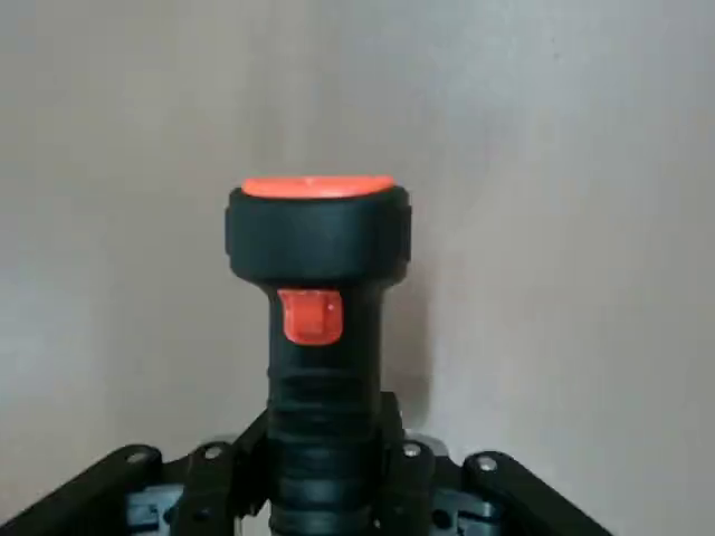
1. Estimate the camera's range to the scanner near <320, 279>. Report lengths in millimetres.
105 mm
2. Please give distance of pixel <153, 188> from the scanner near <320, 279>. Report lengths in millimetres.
182 mm
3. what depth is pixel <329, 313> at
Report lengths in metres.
0.110 m
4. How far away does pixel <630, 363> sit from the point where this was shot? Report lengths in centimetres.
22.5 cm
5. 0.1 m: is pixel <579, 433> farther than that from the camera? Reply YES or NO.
YES
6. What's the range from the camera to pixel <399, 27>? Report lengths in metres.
0.207 m
